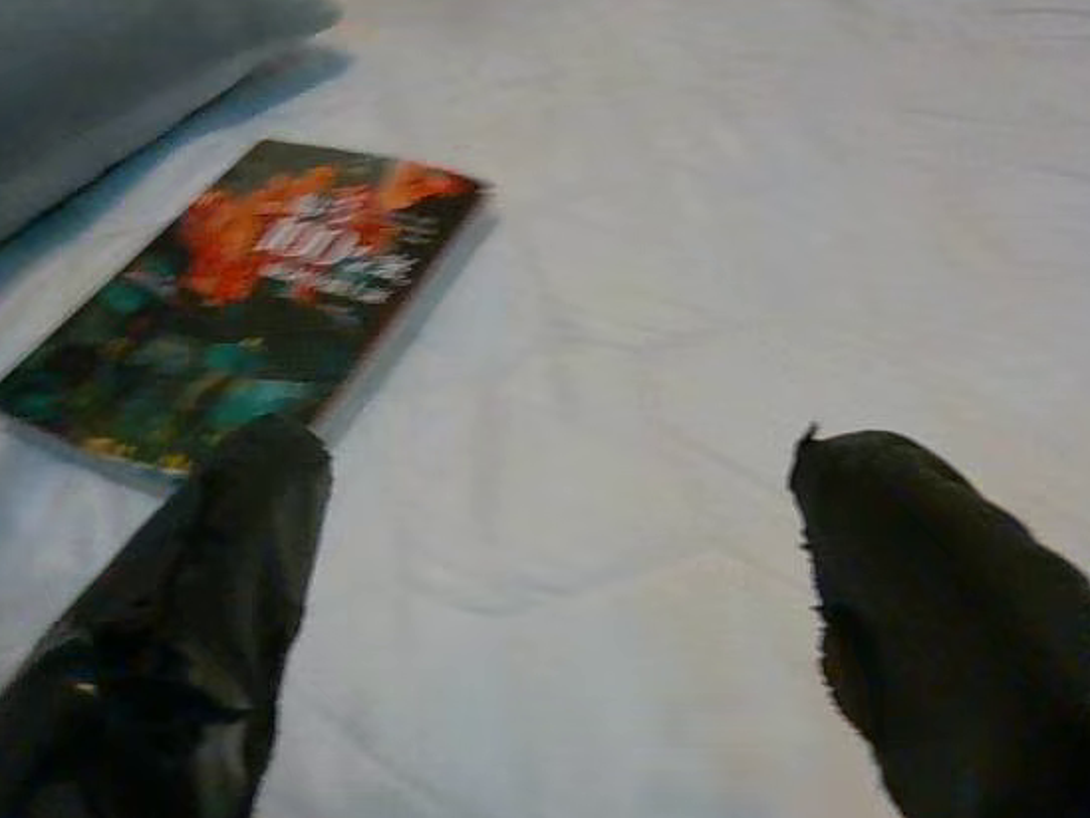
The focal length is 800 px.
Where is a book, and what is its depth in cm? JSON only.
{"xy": [237, 300], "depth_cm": 36.1}
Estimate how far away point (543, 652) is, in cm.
27.1
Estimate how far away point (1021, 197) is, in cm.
40.7
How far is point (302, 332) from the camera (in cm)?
34.7
